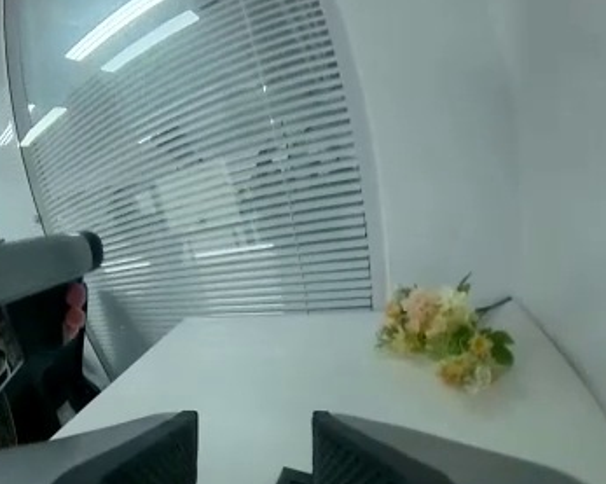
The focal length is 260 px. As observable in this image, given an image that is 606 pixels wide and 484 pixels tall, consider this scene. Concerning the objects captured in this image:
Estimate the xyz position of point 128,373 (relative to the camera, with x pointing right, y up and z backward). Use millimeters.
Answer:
(-357, -268, -426)

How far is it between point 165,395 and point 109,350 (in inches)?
29.70

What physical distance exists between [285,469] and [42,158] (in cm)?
118.2

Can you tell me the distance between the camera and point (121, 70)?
1.805 feet

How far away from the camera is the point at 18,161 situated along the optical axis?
27.31 inches

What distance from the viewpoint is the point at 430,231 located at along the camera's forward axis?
20.61 inches

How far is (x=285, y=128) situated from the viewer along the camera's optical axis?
0.535 m

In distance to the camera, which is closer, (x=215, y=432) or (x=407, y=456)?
(x=407, y=456)

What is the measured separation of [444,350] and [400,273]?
0.749 feet

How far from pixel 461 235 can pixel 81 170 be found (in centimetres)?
104.1

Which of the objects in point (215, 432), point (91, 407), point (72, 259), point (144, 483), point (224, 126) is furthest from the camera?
point (224, 126)

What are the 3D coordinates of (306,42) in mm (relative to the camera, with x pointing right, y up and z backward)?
(21, 406, -489)

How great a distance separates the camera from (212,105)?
21.41 inches

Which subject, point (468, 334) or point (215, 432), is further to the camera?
point (468, 334)

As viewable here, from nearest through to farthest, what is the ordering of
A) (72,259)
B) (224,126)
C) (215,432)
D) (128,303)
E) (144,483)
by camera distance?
1. (144,483)
2. (72,259)
3. (215,432)
4. (224,126)
5. (128,303)

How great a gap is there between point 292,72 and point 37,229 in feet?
3.648

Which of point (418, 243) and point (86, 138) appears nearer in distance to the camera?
point (418, 243)

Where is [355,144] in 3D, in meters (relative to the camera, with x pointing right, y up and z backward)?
(0.106, 0.193, -0.522)

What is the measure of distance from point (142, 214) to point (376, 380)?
2.239 ft

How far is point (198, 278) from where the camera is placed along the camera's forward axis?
654 mm

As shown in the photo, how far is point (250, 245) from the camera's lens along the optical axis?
1.980 feet

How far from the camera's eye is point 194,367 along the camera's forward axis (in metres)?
0.429

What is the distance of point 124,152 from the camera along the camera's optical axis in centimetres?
61.0
